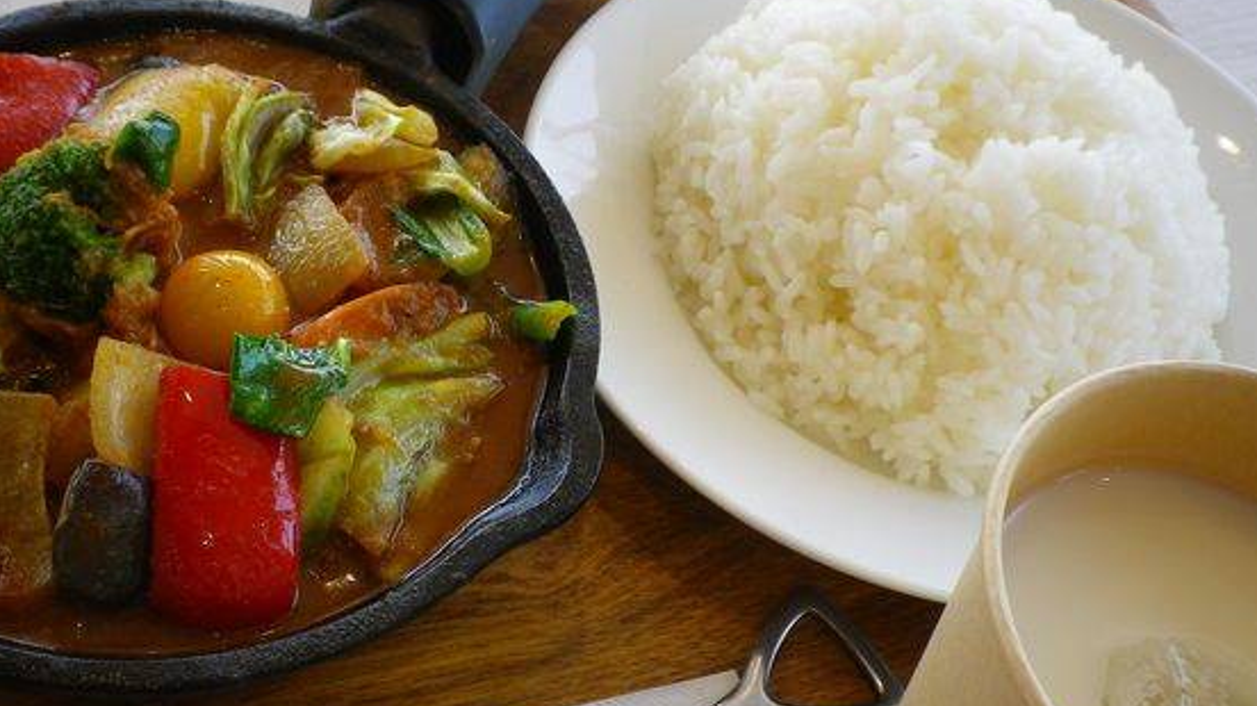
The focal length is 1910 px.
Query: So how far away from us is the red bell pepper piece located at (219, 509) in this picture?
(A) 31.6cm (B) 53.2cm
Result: (A)
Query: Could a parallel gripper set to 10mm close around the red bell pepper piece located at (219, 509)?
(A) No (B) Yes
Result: (A)
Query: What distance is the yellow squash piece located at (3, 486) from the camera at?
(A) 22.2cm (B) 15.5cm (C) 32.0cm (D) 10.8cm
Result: (C)
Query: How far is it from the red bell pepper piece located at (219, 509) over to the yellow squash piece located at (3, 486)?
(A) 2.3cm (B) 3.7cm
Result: (B)
